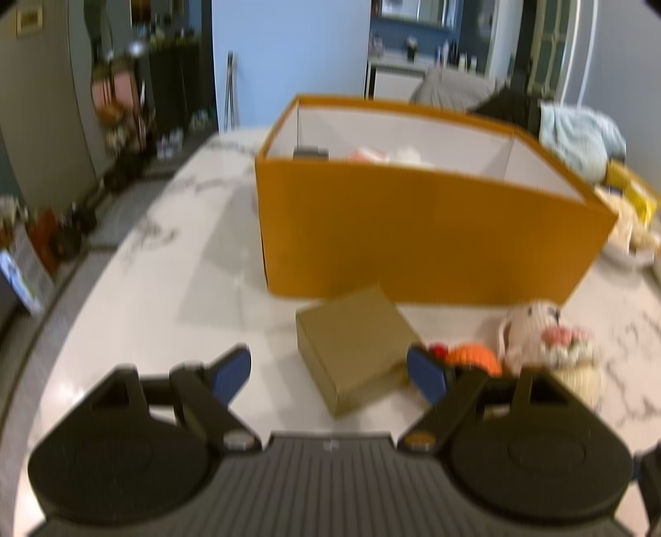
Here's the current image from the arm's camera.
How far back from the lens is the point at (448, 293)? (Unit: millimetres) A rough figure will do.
223

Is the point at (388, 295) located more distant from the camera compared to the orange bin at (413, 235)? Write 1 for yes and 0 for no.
1

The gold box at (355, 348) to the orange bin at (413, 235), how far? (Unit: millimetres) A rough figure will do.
80

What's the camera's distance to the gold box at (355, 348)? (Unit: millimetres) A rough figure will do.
157

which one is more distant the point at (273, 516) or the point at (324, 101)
point at (324, 101)

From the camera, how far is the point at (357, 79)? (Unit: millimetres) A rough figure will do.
1426

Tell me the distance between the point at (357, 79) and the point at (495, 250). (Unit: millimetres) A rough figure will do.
1618

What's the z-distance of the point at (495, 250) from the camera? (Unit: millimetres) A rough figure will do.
195

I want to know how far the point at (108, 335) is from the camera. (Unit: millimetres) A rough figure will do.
191

